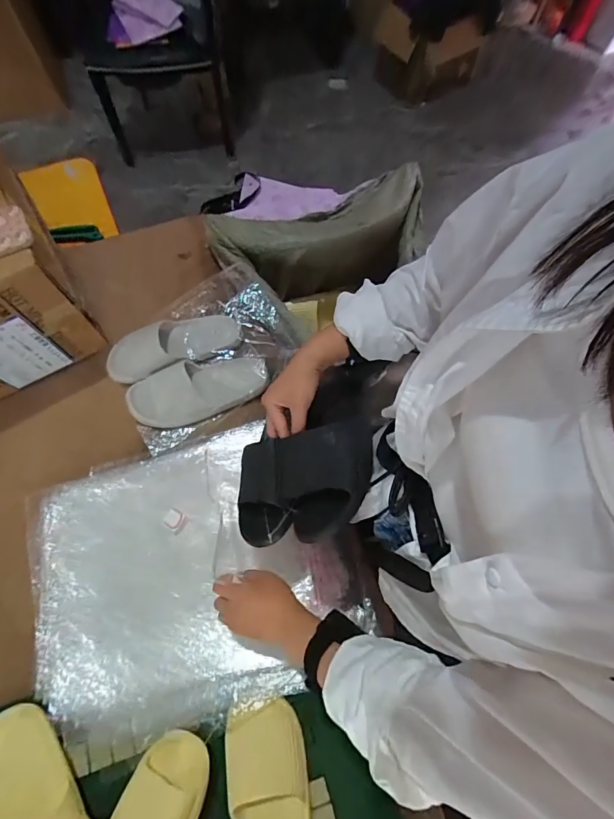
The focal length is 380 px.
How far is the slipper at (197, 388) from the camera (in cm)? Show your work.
Edges: (129, 411), (266, 365)
True span across the view ≈ 26.7 cm
Span in the image = √((266 − 129)² + (411 − 365)²) = 145 px
Distance = focal length × true span / span in the image = 380 × 26.7 / 145 = 70.0 cm
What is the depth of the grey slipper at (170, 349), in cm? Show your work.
Edges: (106, 366), (237, 323)
True span across the view ≈ 26.5 cm
Span in the image = √((237 − 106)² + (366 − 323)²) = 138 px
Distance = focal length × true span / span in the image = 380 × 26.5 / 138 = 73.0 cm
